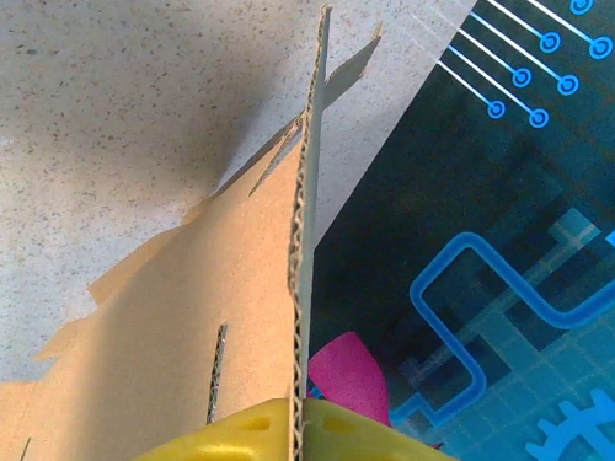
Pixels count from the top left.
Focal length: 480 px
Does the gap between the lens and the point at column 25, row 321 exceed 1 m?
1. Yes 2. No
2. No
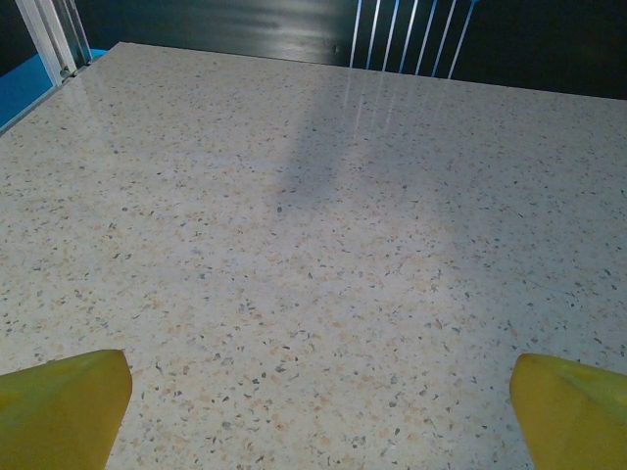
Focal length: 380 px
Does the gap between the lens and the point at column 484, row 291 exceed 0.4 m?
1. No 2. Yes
1. No
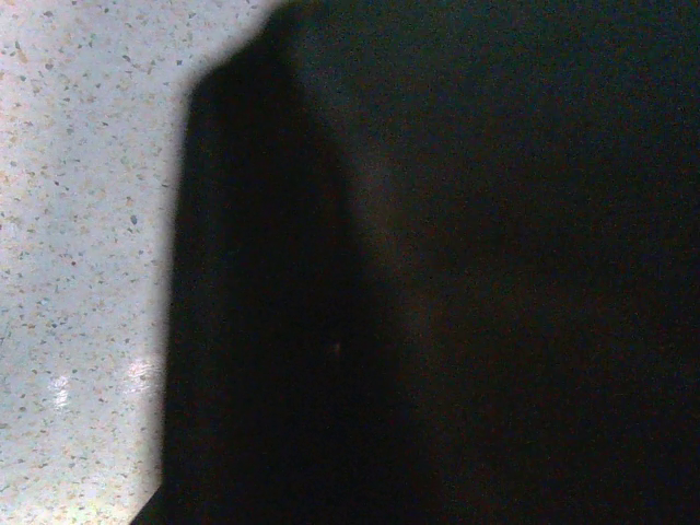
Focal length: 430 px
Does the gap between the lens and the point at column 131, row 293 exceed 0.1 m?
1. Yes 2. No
1. Yes
